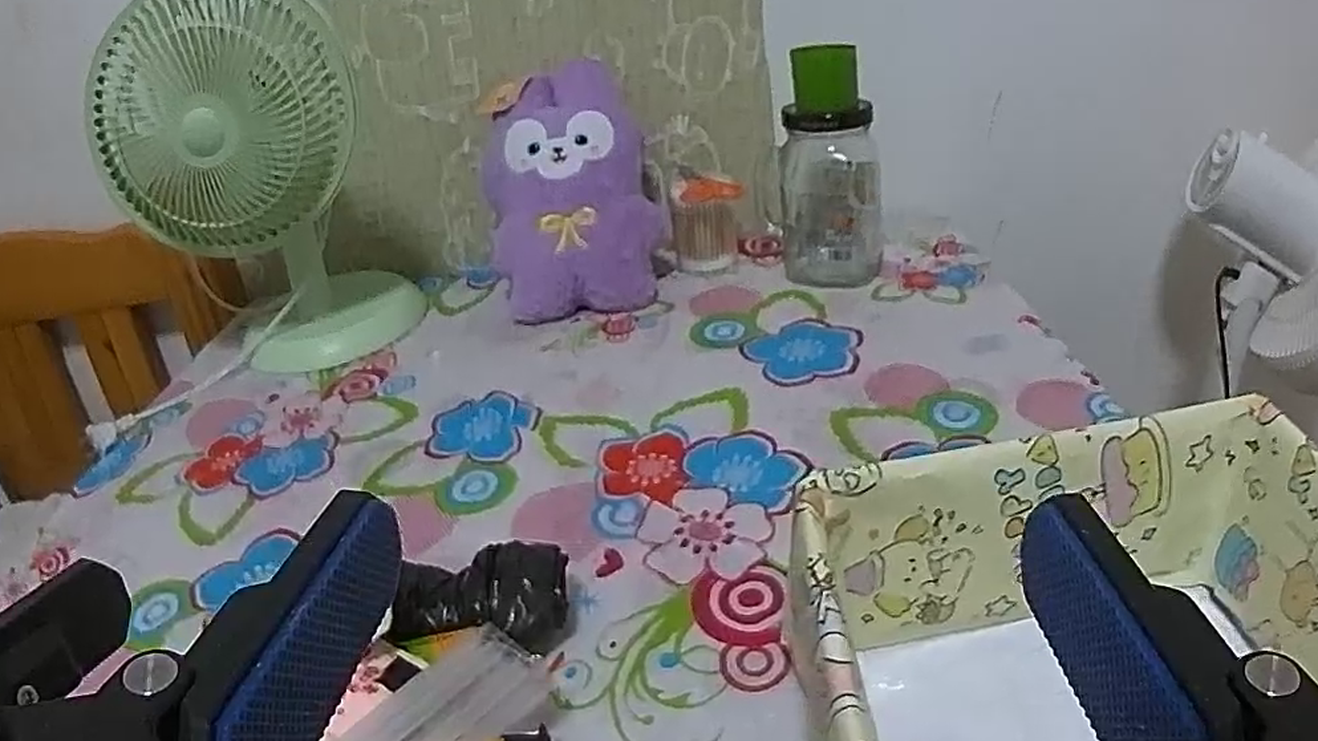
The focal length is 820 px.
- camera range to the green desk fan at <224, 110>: 48 centimeters.
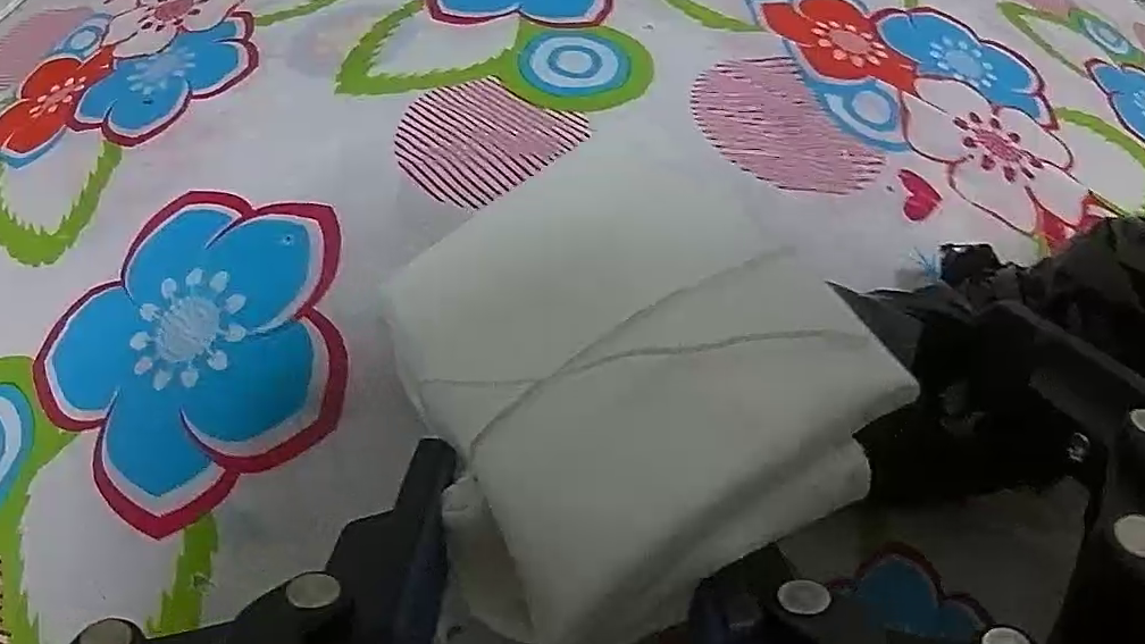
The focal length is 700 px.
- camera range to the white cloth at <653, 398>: 9 centimeters.
